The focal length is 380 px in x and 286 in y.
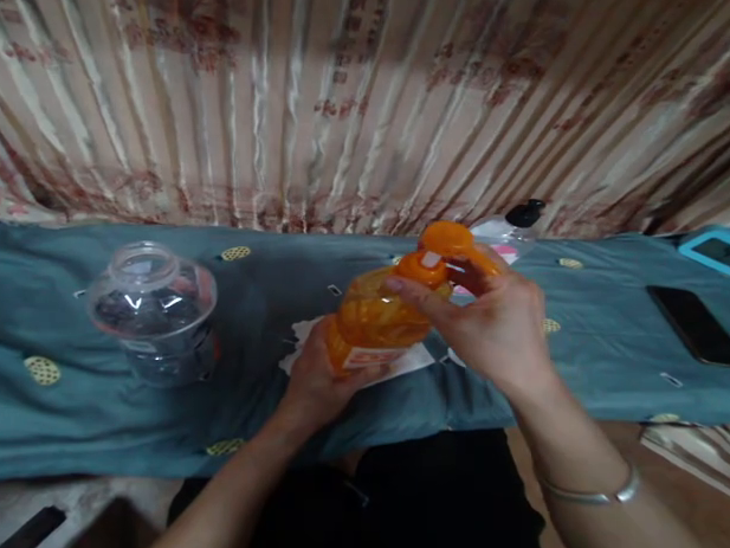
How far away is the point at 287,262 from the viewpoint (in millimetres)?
516

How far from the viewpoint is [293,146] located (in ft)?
2.59

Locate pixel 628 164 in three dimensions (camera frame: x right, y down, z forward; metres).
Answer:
(0.716, -0.400, 1.074)

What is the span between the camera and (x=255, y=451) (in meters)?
0.32

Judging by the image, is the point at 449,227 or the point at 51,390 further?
the point at 51,390

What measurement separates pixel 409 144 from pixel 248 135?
0.36 metres

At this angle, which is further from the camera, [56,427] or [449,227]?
[56,427]

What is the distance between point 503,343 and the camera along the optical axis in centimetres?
23.8

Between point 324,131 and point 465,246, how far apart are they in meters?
0.68

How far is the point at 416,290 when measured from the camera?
0.25 meters

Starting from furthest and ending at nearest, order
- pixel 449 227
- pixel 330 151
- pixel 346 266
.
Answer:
1. pixel 330 151
2. pixel 346 266
3. pixel 449 227

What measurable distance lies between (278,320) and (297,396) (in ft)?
0.44

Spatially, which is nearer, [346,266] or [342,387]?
[342,387]

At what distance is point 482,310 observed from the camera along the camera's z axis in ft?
0.79

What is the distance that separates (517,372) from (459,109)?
746 mm

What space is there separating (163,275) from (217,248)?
29.5 cm

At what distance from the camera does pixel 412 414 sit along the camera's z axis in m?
0.42

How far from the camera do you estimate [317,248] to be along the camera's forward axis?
0.55 metres

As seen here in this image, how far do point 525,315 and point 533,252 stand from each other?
0.47 metres

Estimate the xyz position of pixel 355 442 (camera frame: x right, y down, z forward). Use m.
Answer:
(-0.012, 0.225, 0.410)

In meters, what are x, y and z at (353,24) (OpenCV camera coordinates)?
(-0.018, -0.543, 0.573)

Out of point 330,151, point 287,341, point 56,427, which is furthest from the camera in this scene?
point 330,151

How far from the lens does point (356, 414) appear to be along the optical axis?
41.5 centimetres
